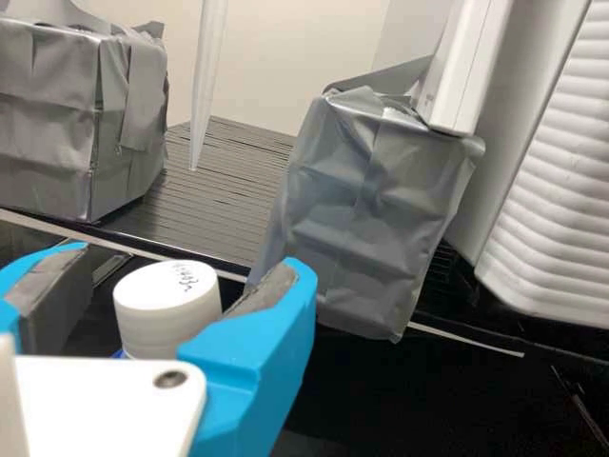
the upright white bottle cap at [169, 303]/the point at [466, 98] farther from lens: the point at [466, 98]
farther from lens, the point at [513, 217] or the point at [158, 245]: the point at [158, 245]
the point at [244, 108] z-depth: 777 mm
sensor-to-point at [550, 16] distance: 209 mm
